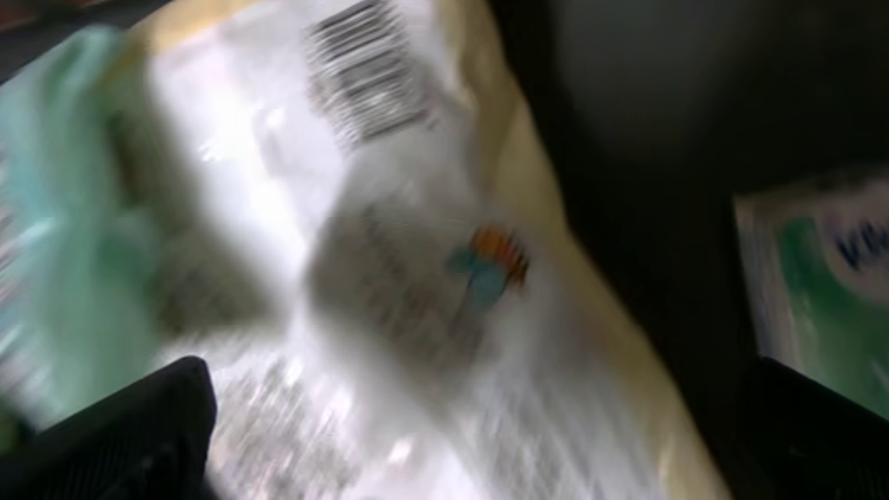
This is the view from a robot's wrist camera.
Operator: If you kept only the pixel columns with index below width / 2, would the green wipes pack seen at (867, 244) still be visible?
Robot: No.
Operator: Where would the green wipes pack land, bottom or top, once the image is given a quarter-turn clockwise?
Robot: Bottom.
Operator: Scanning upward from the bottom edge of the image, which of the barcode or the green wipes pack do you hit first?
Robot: The green wipes pack.
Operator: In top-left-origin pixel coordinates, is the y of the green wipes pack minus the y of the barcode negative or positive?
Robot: Positive.
